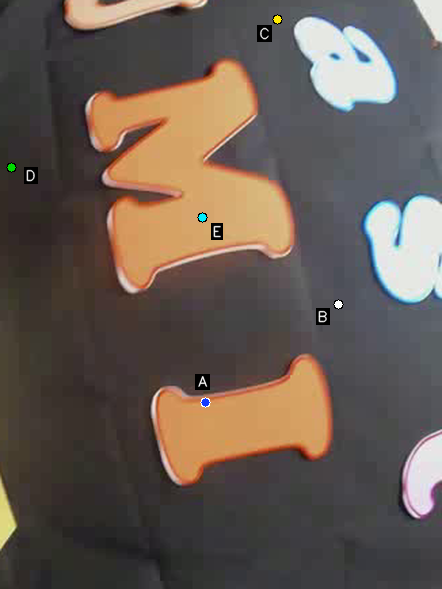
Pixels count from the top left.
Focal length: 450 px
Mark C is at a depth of sixty-nine centimetres.
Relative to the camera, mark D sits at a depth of sixty-seven centimetres.
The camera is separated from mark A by sixty-two centimetres.
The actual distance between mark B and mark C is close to fifty-four centimetres.
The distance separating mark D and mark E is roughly forty-one centimetres.
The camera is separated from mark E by sixty-four centimetres.
